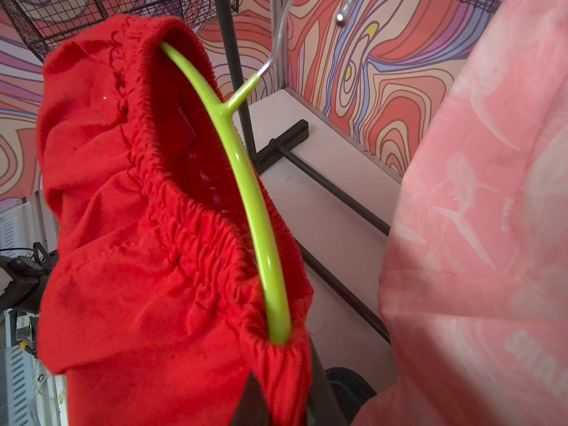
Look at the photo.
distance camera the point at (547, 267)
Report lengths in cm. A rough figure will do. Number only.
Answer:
14
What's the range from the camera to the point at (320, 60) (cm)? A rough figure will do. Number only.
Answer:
67
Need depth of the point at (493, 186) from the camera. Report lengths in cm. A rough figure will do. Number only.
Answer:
19
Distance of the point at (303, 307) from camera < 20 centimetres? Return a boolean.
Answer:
true
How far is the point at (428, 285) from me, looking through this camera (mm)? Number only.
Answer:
182
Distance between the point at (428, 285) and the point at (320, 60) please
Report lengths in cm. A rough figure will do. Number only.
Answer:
67
